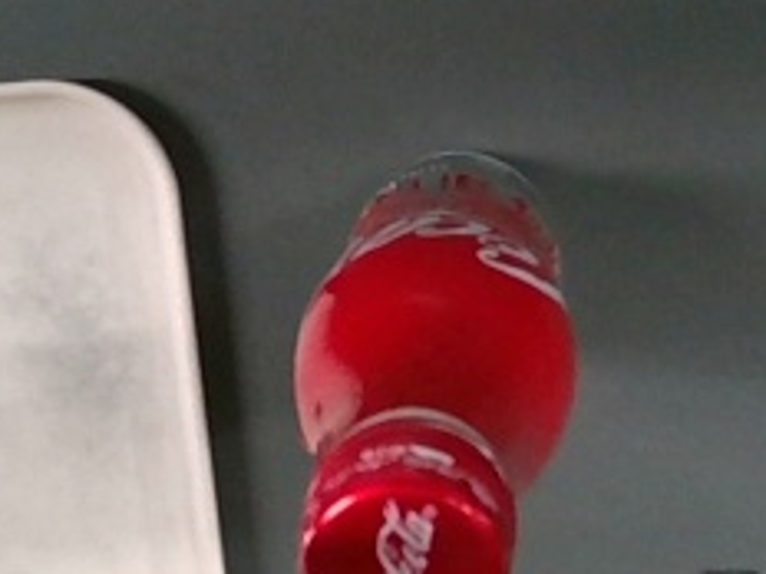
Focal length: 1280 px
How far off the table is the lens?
roughly 33 cm
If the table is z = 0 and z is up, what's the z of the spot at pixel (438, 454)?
roughly 17 cm
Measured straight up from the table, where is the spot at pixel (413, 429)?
roughly 17 cm
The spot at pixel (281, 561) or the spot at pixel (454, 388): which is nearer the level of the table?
the spot at pixel (281, 561)
